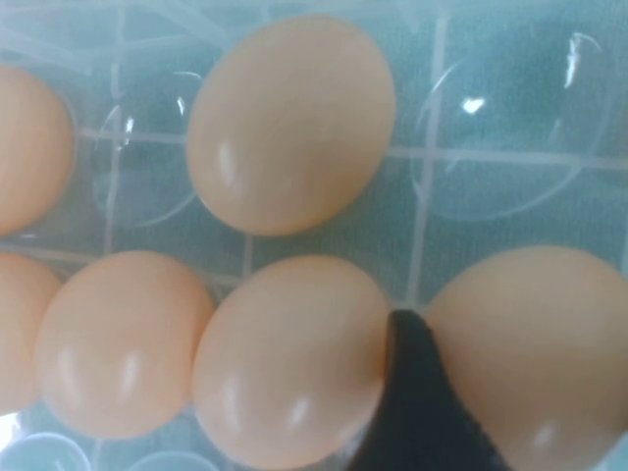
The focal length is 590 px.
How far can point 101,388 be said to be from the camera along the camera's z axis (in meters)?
0.138

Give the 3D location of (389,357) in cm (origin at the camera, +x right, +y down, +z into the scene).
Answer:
(1.3, 1.9, 9.5)

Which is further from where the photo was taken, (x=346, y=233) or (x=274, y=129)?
(x=346, y=233)

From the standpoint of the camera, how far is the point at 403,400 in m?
0.080

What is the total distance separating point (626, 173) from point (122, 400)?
12.6 cm

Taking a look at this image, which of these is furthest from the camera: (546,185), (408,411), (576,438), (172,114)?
(172,114)

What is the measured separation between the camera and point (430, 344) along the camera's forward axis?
9.8cm

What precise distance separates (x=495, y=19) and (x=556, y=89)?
0.022m

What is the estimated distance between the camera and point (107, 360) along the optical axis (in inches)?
5.44

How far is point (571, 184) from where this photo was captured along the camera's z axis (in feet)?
0.458

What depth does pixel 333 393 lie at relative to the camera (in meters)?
0.122

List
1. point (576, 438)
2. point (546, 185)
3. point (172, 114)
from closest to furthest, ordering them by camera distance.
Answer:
point (576, 438) < point (546, 185) < point (172, 114)

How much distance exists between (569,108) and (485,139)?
20 mm

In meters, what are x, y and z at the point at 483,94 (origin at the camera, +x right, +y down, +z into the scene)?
(0.043, -0.036, 0.145)

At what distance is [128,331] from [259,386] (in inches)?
1.45

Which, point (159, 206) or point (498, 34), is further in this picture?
point (159, 206)

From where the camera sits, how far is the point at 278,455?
0.124 meters

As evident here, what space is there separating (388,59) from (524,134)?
3.9 cm

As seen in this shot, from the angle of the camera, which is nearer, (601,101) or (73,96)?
(601,101)

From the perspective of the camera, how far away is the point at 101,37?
0.183m

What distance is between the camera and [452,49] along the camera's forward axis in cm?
14.7

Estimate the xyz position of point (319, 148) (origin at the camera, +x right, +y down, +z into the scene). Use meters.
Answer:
(0.003, -0.020, 0.125)

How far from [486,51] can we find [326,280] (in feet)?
0.223
